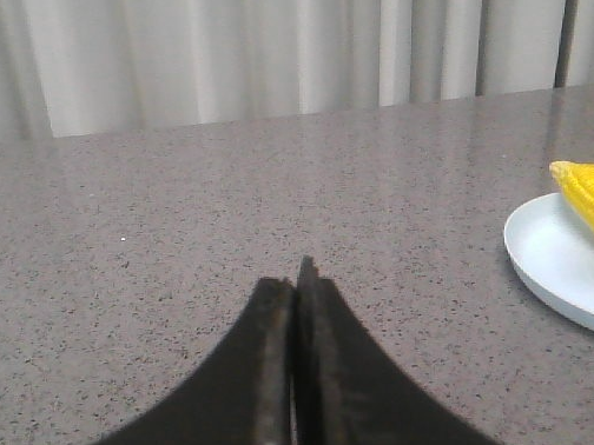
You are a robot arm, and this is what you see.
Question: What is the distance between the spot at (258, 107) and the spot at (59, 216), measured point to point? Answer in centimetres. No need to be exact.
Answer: ~32 centimetres

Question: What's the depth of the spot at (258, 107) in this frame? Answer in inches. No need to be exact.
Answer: It's roughly 30 inches from the lens.

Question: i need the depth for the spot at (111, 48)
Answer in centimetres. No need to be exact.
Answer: 69 centimetres.

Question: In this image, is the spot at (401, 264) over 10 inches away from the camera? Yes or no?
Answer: yes

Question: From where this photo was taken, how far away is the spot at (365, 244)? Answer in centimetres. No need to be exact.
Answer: The spot at (365, 244) sits about 46 centimetres away.

